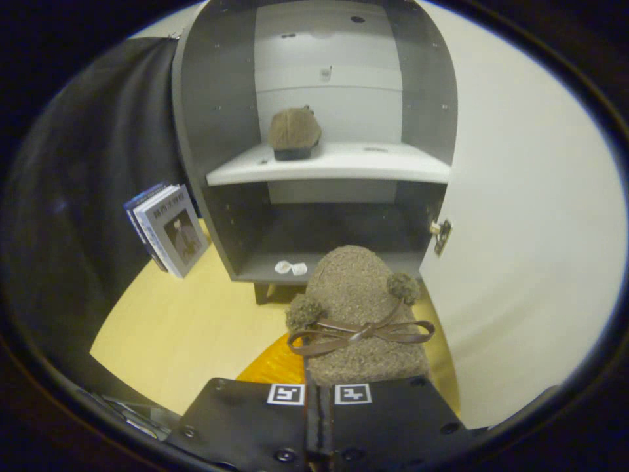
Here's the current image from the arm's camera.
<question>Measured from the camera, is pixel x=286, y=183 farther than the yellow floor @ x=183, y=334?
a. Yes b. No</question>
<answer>a</answer>
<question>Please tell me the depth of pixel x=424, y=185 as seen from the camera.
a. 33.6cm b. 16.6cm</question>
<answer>a</answer>
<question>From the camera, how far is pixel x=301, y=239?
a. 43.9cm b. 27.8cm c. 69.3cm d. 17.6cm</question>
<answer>a</answer>
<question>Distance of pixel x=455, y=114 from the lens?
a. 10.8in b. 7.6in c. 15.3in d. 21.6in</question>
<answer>b</answer>
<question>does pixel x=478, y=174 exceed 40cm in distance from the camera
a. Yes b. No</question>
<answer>b</answer>
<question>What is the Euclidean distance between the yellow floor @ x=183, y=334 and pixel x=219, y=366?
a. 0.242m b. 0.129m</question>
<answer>b</answer>
